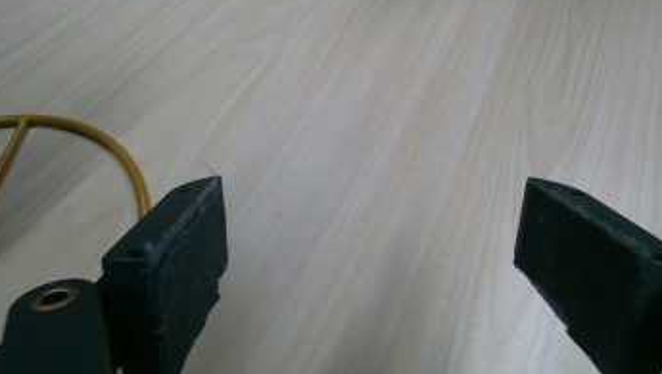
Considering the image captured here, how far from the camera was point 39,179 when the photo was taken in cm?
19.9

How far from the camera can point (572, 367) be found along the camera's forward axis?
0.15 m

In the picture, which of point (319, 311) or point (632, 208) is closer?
point (319, 311)

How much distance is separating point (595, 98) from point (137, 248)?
9.48 inches

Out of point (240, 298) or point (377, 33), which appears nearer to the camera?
point (240, 298)

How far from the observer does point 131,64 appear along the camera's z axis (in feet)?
0.79

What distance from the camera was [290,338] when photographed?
15.9 cm

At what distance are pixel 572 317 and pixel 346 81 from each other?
176 mm

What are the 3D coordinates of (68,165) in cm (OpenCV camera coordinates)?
(-12.8, -1.0, 20.2)

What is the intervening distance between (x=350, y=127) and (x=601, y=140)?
0.13 meters

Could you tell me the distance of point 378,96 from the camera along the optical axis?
0.22 metres

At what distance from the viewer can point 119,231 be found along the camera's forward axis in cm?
18.3

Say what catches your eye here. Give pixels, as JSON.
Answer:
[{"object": "ring", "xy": [14, 150]}]

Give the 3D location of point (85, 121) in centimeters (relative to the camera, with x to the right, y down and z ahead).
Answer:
(-12.8, -3.4, 21.7)

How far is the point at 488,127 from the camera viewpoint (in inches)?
8.35

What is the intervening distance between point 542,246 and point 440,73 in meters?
0.16

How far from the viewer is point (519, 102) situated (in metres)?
0.22

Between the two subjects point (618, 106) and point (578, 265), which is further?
point (618, 106)
